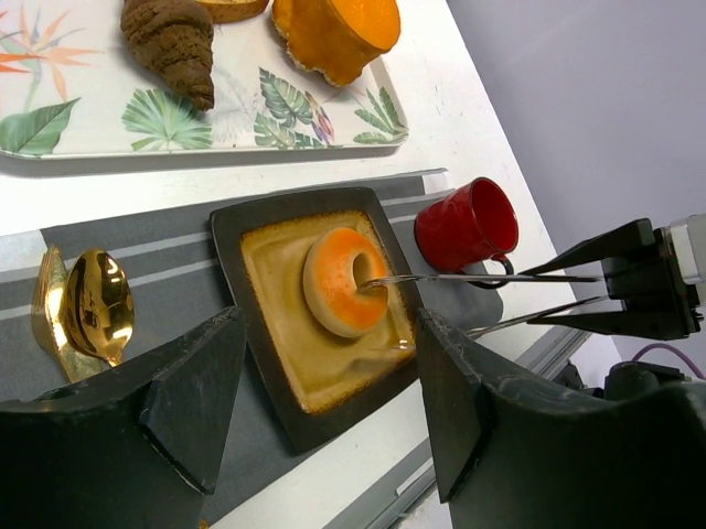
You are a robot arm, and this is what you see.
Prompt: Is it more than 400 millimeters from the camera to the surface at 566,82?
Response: yep

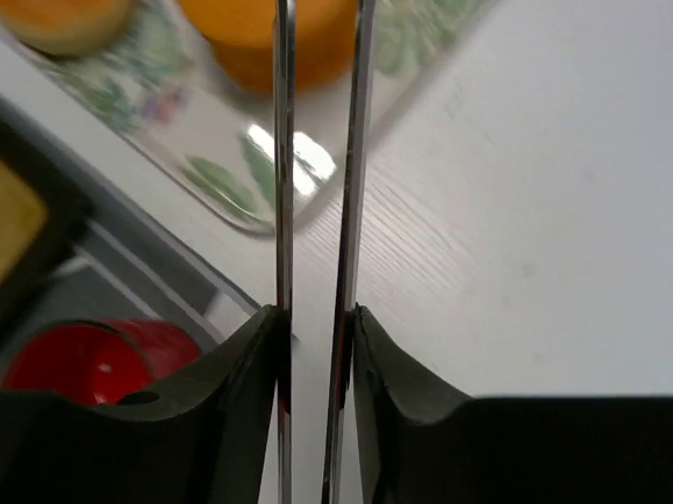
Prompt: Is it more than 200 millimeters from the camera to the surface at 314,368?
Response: yep

